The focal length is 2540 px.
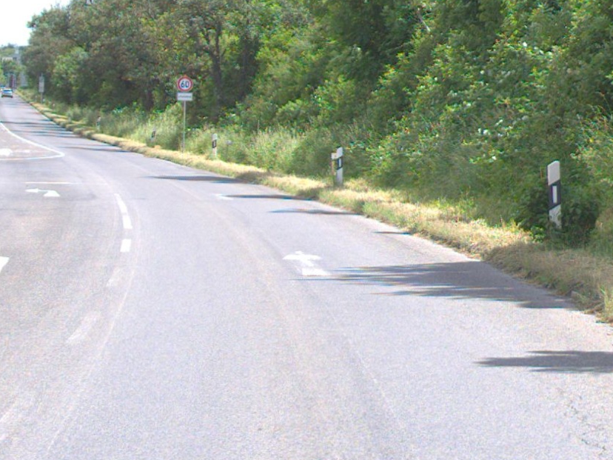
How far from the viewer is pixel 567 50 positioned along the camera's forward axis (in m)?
43.0

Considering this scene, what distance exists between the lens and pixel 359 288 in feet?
73.7

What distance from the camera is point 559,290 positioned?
21.6 m

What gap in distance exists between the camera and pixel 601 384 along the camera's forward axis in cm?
1406

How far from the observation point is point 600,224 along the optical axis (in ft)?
83.4

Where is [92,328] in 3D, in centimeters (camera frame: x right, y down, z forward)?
(-149, 68, 1788)

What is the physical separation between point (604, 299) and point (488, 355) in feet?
14.4

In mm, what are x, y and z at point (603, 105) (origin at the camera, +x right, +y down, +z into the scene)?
(3924, -1632, 33445)

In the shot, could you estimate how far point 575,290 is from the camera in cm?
2143

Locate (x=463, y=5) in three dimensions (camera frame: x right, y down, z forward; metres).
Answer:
(3.31, -4.70, 53.32)

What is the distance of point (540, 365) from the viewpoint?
15.2 m

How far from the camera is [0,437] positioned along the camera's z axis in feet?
39.0

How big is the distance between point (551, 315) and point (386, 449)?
25.5ft

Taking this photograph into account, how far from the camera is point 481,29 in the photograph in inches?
2083

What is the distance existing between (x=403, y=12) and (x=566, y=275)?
146 feet

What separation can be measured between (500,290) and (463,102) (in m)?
34.9
